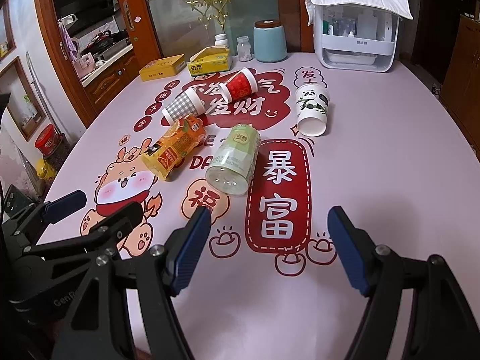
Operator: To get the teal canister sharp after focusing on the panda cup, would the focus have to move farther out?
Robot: yes
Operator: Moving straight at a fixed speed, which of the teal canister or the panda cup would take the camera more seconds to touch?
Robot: the teal canister
